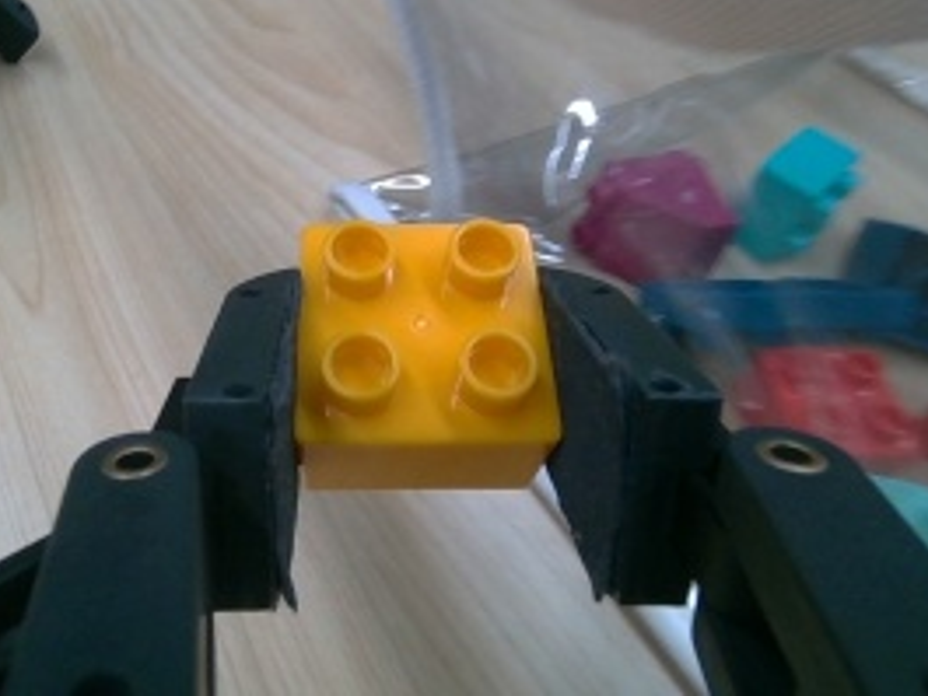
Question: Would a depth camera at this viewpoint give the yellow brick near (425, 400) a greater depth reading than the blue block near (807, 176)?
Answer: no

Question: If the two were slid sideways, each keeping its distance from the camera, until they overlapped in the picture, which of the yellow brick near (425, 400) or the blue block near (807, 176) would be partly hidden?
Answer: the blue block

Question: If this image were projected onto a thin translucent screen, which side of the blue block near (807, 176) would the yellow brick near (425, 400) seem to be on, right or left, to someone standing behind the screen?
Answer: right

